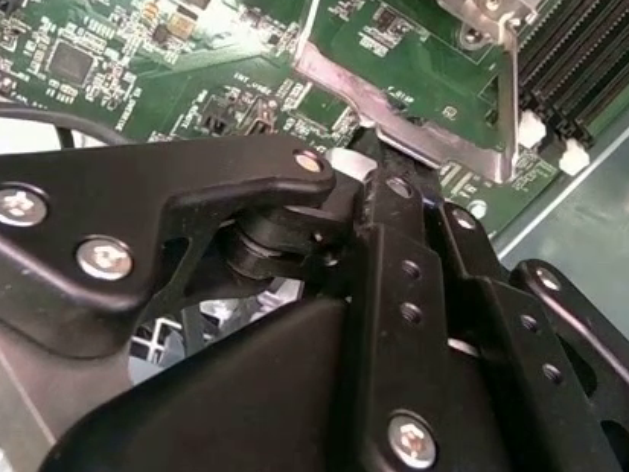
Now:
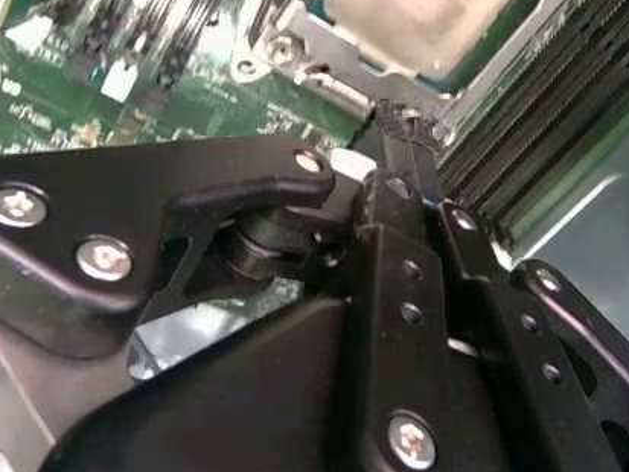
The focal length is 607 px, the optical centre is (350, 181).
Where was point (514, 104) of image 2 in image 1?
out of view
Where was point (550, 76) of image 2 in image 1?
out of view
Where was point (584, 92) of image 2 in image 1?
out of view
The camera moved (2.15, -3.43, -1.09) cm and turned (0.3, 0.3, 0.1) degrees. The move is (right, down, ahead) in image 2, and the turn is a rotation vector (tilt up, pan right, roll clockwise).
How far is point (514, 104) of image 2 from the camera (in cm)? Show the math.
Match in image 1: out of view, so can't triangulate
Estimated depth: about 19.1 cm
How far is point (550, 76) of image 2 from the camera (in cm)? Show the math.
Match in image 1: out of view, so can't triangulate
Estimated depth: about 18.6 cm
